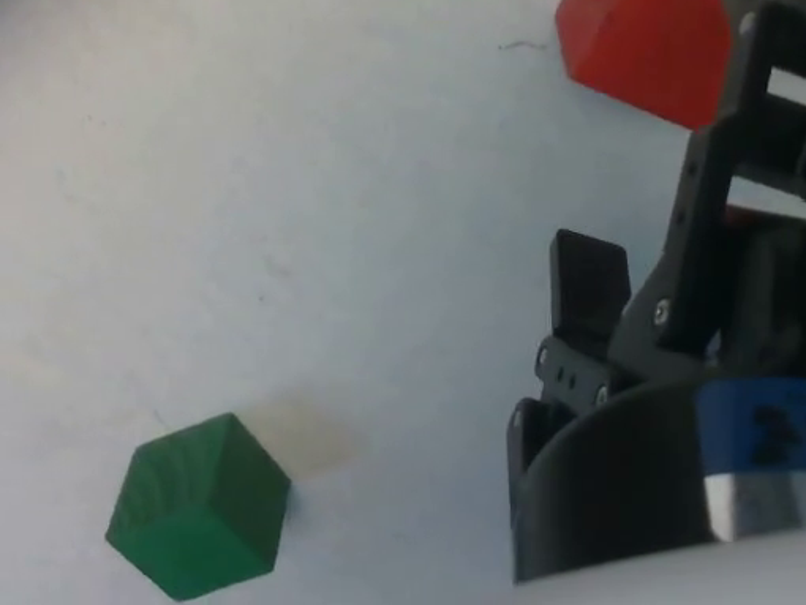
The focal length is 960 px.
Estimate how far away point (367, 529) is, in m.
0.47
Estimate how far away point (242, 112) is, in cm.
33.6
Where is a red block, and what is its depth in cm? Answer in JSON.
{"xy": [644, 32], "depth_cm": 27.0}
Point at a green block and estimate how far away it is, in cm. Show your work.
Location: (198, 517)
Endpoints: (111, 543), (286, 479)
Apparent size = √((286 - 111)² + (543 - 479)²) = 186 px
True size ≈ 7.7 cm
Depth = focal length × true size / apparent size = 960 × 7.7 / 186 = 39.7 cm
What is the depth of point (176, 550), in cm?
39.3
